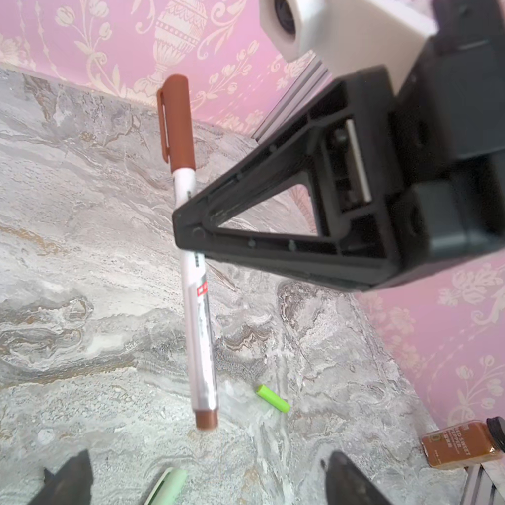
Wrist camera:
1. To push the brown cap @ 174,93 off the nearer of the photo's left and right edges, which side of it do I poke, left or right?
right
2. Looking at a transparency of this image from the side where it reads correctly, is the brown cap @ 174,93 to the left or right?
left
